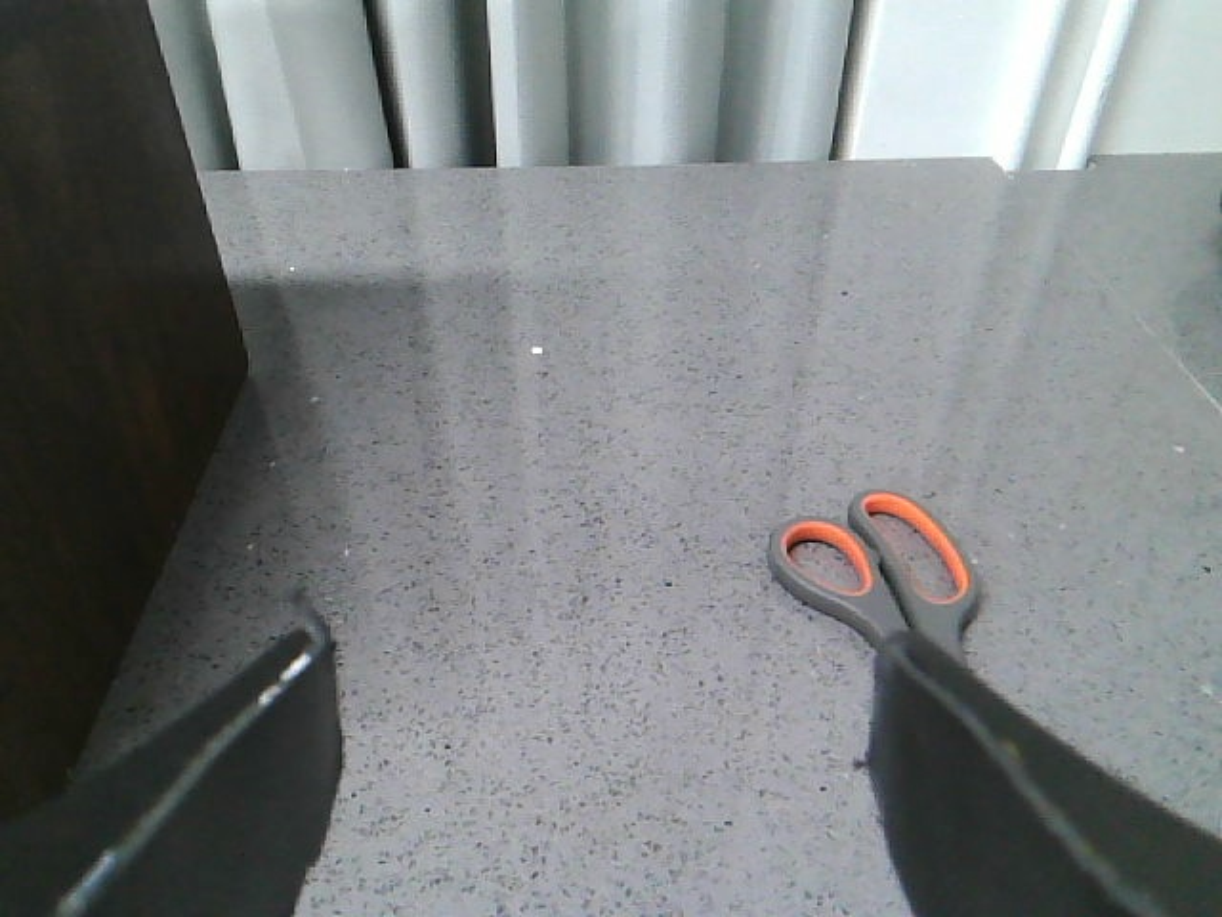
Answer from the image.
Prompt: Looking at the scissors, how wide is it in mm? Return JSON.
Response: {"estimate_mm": 77}

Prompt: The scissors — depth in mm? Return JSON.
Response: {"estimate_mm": 364}

